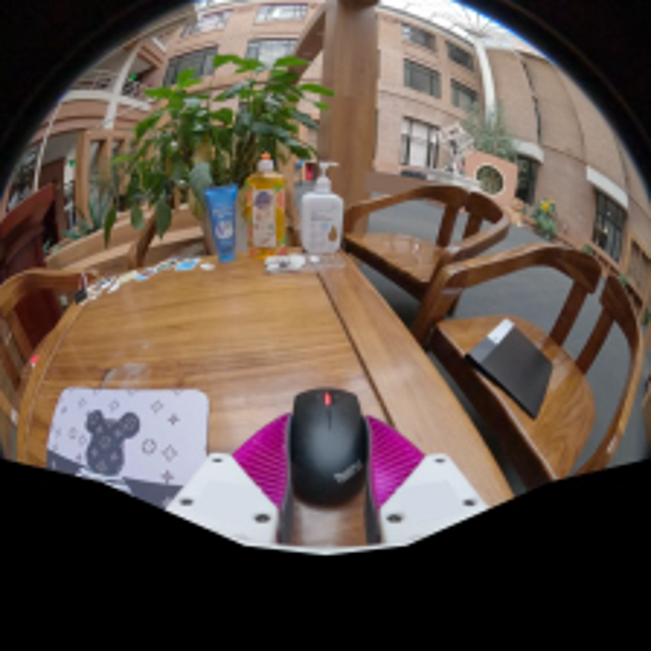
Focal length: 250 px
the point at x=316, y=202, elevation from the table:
12.0 centimetres
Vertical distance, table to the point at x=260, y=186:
15.6 centimetres
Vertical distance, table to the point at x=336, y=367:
0.0 centimetres
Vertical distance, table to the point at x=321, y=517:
0.0 centimetres
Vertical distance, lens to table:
20.1 centimetres
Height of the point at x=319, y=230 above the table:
5.9 centimetres
